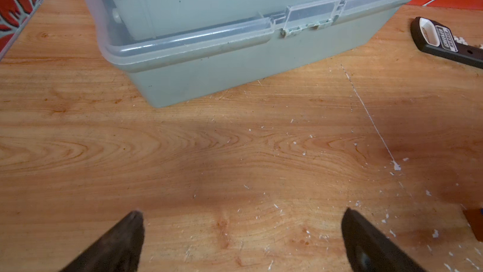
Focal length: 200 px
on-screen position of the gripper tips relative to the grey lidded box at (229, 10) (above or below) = below
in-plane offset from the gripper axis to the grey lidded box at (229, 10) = left by 1 centimeter, up by 8 centimeters
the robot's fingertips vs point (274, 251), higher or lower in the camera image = higher
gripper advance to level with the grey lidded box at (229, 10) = 15 centimeters
